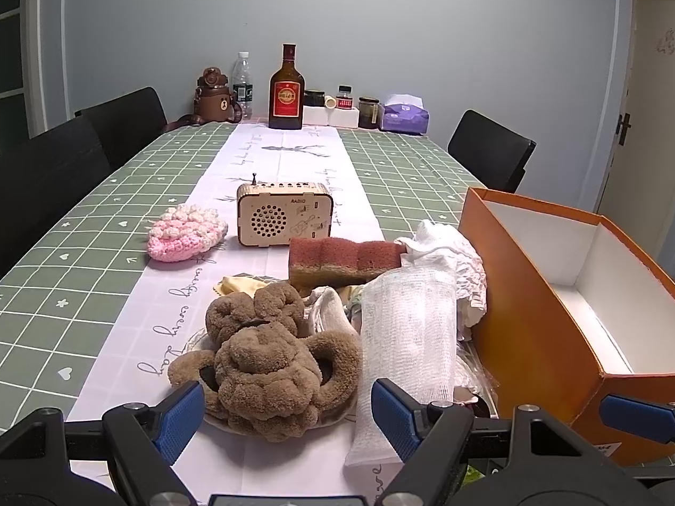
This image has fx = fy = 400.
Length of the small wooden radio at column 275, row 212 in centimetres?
11.4 centimetres
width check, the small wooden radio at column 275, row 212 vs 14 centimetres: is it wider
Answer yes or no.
No
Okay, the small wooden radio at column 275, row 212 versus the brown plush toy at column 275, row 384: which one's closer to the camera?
The brown plush toy
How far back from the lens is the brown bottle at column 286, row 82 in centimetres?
99.4 centimetres
